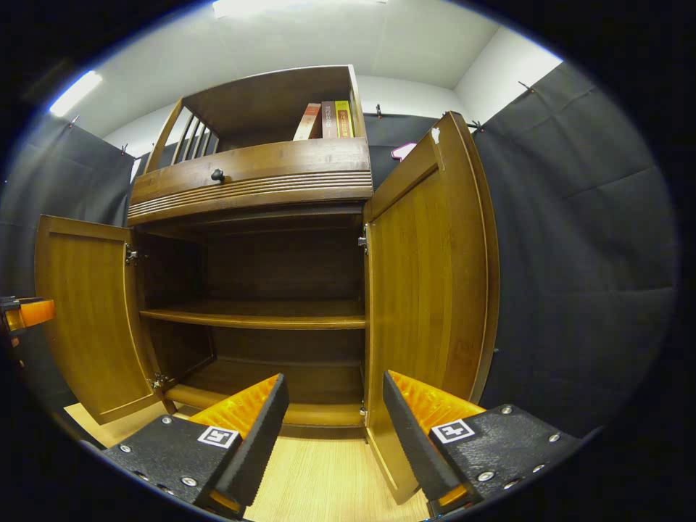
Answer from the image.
depth from camera for the spot at pixel column 417, row 286
about 213 mm

Not the pixel distance, the real one: how far is the spot at pixel column 328, row 395 from the spot at pixel column 211, row 156?
about 743 mm

How much distance separates the camera from the spot at pixel column 440, row 233?
about 164 mm

